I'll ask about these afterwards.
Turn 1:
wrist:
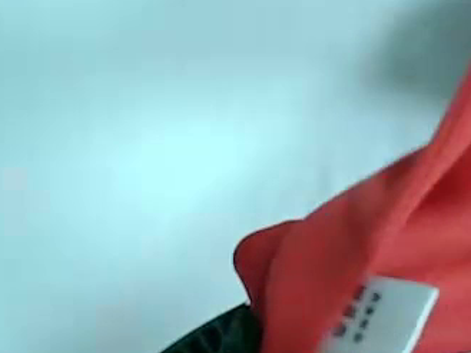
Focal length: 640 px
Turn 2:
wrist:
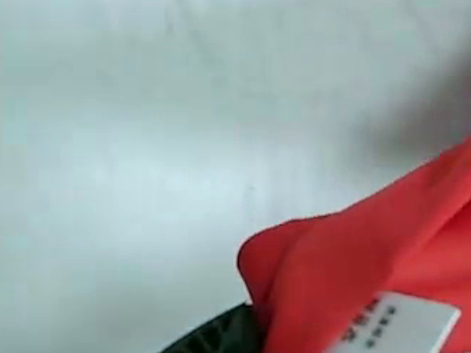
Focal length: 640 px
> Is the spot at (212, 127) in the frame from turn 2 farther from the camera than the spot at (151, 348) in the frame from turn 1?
No.
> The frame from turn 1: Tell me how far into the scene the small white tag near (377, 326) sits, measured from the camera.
Roughly 11.3 cm.
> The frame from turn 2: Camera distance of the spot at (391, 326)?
Roughly 11.3 cm.
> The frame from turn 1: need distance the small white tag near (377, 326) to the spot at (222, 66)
Roughly 16.8 cm.
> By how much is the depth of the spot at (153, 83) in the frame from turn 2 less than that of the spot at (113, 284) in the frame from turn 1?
6.1 cm.
